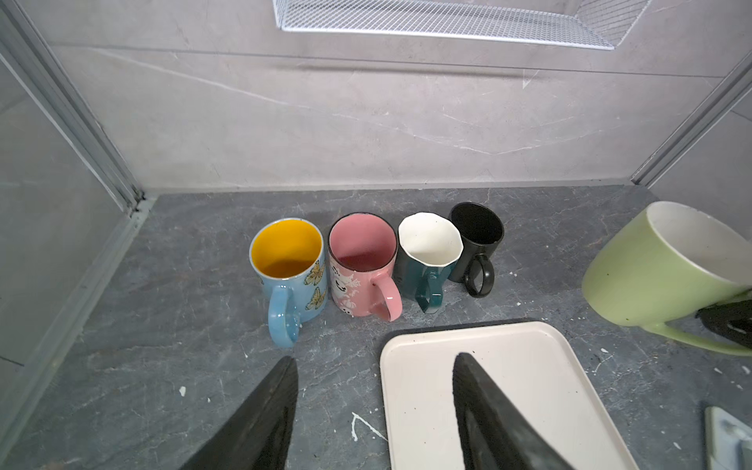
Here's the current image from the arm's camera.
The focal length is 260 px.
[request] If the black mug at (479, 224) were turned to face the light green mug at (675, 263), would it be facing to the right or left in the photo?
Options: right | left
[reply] right
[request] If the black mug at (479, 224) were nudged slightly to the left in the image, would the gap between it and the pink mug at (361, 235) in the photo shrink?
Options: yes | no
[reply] yes
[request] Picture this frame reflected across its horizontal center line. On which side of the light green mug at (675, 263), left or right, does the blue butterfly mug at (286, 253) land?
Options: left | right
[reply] left
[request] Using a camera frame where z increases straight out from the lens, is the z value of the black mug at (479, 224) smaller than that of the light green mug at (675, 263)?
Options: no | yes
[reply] no
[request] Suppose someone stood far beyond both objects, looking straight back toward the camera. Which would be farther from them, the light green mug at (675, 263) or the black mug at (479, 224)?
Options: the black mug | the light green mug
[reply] the light green mug
